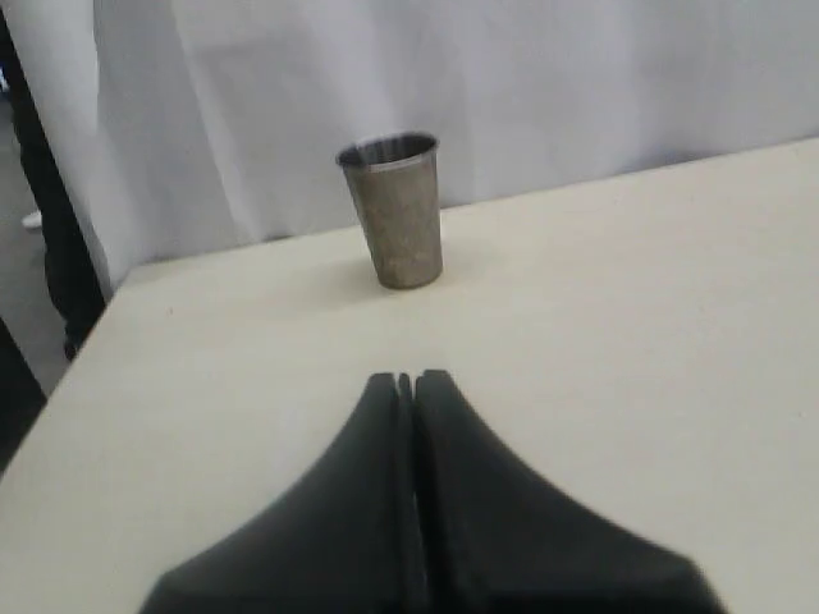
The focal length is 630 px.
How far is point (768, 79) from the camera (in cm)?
66.6
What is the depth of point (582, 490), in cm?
33.4
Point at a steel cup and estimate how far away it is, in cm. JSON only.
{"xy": [394, 209], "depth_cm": 50.0}
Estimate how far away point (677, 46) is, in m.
0.640
